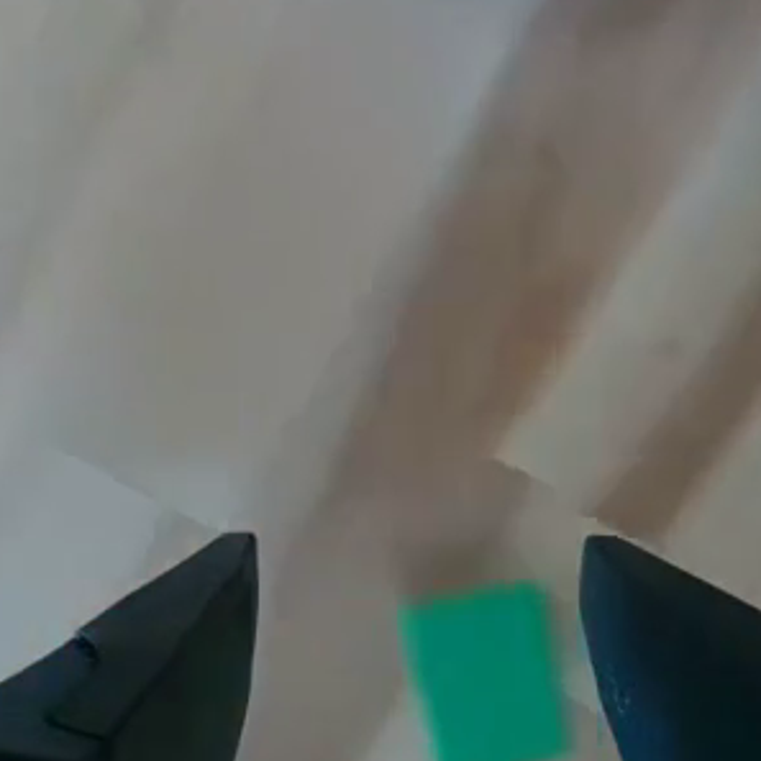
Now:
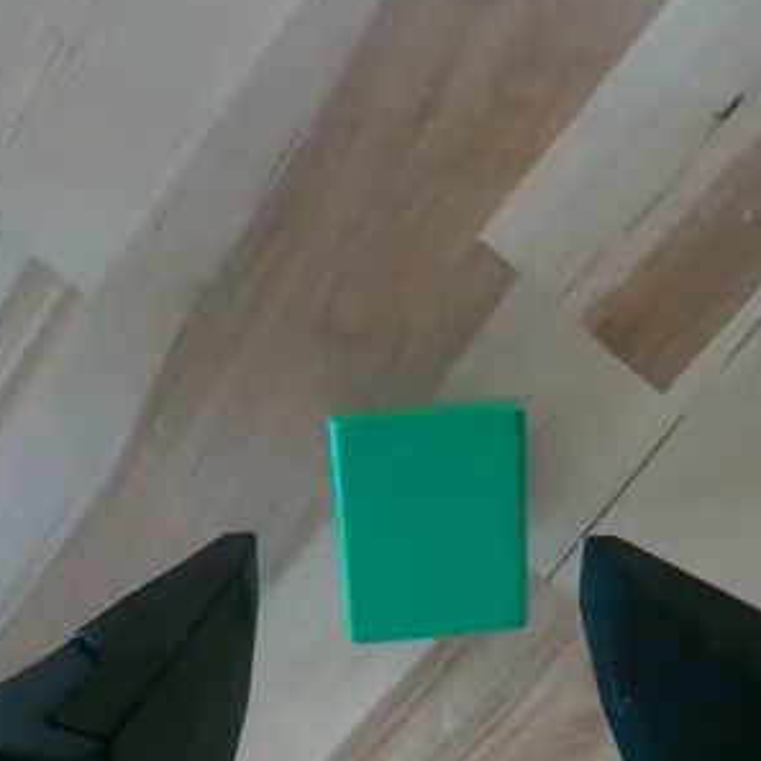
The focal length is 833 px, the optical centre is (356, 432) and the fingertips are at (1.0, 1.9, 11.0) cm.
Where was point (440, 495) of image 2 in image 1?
[489, 658]
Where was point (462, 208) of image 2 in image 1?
[479, 437]
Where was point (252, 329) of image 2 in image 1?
[338, 544]
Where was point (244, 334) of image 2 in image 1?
[333, 548]
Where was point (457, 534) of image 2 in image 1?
[506, 686]
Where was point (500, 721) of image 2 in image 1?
out of view
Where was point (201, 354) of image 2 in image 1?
[303, 567]
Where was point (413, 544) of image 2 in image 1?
[476, 696]
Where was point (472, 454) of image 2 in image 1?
[507, 623]
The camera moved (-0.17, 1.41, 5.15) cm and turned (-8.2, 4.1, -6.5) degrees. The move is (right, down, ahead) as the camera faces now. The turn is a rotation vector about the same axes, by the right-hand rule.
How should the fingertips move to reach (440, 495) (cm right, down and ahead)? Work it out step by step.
Match in image 1: (489, 658)
Lens distortion: small
Corrected for the turn = (489, 658) rotated by (8.2, -4.1, 6.5) degrees = (407, 543)
Shift in y = 543 - 495 = 48 px
Pixels from centre = 543 - 432 = 111 px
Depth = (focal length * move down - pixels from centre * move ahead) / shift = (833 * 1.41 - 111 * 5.15) / 48 = (1174.53 - 571.65) / 48 = 602.88 / 48 = 12.6 cm
Right of the camera = (x - centre x) * depth / focal length = (440 - 356) * 12.6 / 833 = 1.3 cm
Down from the camera = (y - centre y) * depth / focal length = (495 - 432) * 12.6 / 833 = 1.0 cm
From the fingertips = (right, down, depth) - fingertips = (1.3, 1.0, 12.6) - (1.0, 1.9, 11.0) = (0.3, -0.9, 1.6) cm
Is that point where the fingertips would close? no
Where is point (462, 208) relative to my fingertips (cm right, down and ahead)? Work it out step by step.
Match in image 1: (479, 437)
Lens distortion: small
Corrected for the turn = (479, 437) rotated by (8.2, -4.1, 6.5) degrees = (425, 328)
Shift in y = 328 - 208 = 120 px
Pixels from centre = 328 - 432 = -104 px
Depth = (focal length * move down - pixels from centre * move ahead) / shift = (833 * 1.41 - (-104) * 5.15) / 120 = (1174.53 - (-535.6)) / 120 = 1710.13 / 120 = 14.3 cm
Right of the camera = (x - centre x) * depth / focal length = (462 - 356) * 14.3 / 833 = 1.8 cm
Down from the camera = (y - centre y) * depth / focal length = (208 - 432) * 14.3 / 833 = -3.8 cm
From the fingertips = (right, down, depth) - fingertips = (1.8, -3.8, 14.3) - (1.0, 1.9, 11.0) = (0.8, -5.7, 3.3) cm
Is that point where the fingertips would close? no
